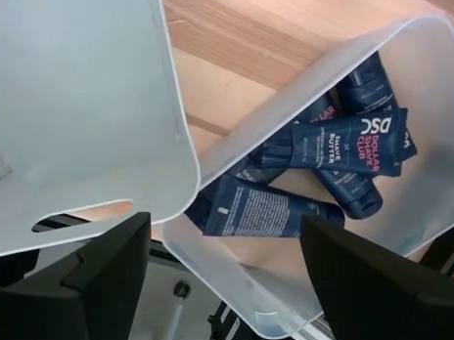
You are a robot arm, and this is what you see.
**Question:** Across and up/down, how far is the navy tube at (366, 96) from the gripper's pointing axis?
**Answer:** right: 98 mm, up: 31 mm

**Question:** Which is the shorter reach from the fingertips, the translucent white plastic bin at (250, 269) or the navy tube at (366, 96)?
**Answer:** the navy tube

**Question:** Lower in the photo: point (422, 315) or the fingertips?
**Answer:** point (422, 315)

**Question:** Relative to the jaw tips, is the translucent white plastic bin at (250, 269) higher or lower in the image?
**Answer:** lower

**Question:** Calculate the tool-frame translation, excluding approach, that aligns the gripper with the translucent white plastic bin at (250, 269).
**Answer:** right: 36 mm, down: 117 mm

